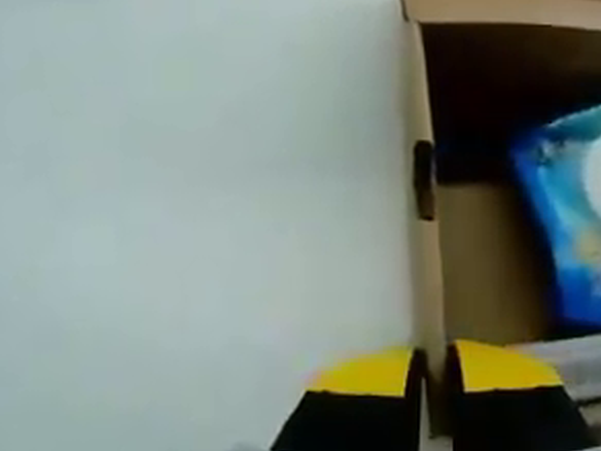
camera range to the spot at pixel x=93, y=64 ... 13 in
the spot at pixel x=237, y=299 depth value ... 9 in
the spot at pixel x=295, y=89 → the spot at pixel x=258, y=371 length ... 7 in
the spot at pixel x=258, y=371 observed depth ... 8 in
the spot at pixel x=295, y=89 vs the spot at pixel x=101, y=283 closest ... the spot at pixel x=101, y=283
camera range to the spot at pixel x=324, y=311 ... 8 in
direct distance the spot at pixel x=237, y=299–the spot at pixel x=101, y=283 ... 3 in
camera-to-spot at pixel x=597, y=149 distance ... 6 in
